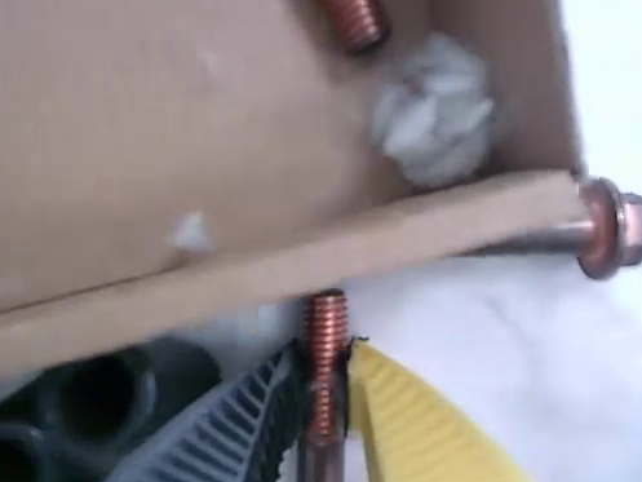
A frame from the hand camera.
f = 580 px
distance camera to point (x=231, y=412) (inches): 3.9
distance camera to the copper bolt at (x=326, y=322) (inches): 4.4
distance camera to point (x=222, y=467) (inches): 3.6
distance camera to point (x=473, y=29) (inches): 4.1
